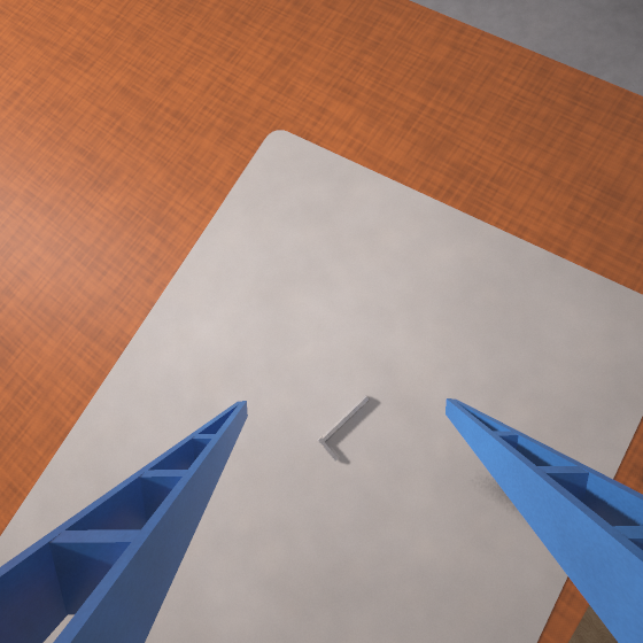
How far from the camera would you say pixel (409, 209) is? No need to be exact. 19 centimeters
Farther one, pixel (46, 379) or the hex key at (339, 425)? pixel (46, 379)
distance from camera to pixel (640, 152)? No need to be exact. 18 centimeters
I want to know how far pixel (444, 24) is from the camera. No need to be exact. 21 centimeters
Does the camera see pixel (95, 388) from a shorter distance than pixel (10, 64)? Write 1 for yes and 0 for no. 1
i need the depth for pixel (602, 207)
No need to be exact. 18 centimeters
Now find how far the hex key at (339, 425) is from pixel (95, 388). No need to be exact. 18 centimeters
